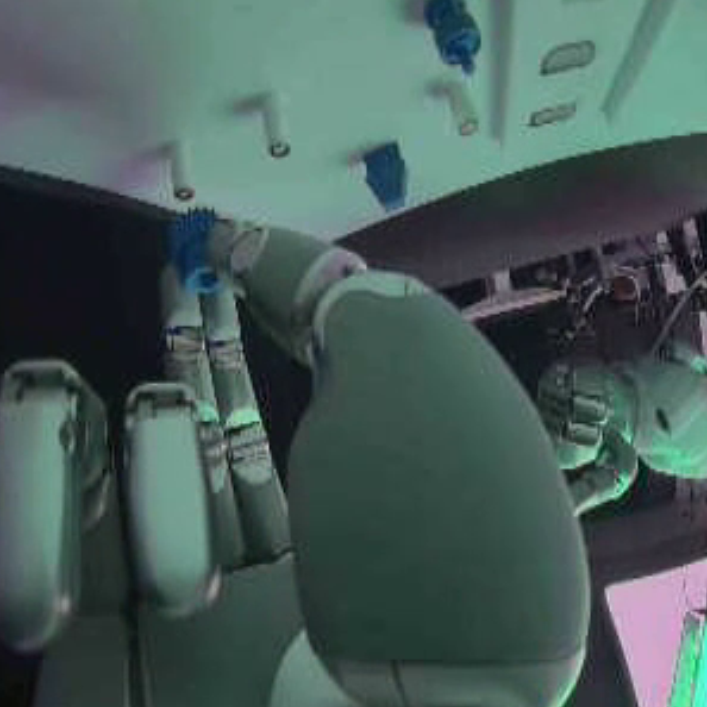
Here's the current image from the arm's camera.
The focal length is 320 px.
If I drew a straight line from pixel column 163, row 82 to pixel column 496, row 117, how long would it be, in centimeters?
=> Estimated: 14.4 cm.
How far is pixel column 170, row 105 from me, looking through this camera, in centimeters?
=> 8.5 cm, roughly.
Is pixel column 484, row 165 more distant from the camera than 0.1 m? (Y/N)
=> Y
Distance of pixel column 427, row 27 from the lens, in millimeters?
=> Roughly 85 mm.
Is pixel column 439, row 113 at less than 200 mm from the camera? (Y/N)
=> Y
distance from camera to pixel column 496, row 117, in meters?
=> Its depth is about 0.136 m.
